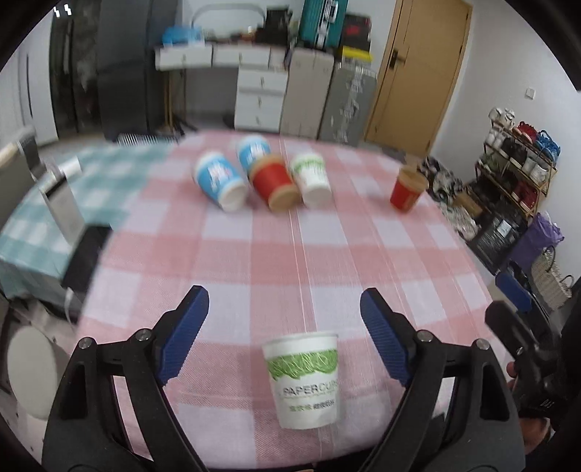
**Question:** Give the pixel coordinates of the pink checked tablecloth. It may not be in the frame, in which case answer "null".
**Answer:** (327, 247)

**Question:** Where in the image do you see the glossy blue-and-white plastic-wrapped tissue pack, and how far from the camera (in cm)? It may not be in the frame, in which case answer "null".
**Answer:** null

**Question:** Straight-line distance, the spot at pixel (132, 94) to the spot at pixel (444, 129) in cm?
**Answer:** About 325.5 cm

